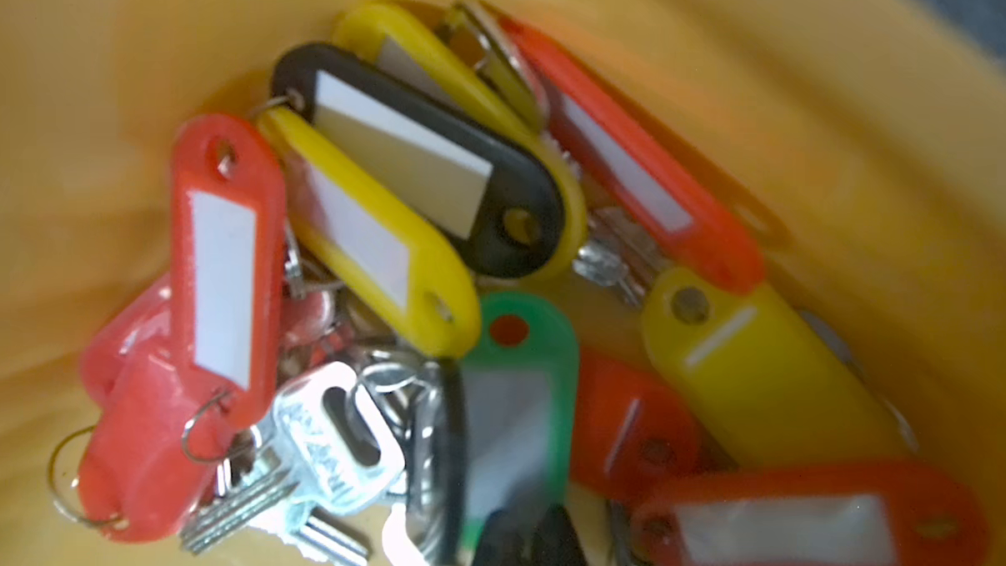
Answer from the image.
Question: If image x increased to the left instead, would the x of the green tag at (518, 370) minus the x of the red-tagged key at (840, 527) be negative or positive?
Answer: positive

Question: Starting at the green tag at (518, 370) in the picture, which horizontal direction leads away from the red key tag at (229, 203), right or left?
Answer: right

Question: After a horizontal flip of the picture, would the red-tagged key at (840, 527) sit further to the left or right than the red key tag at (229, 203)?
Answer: left

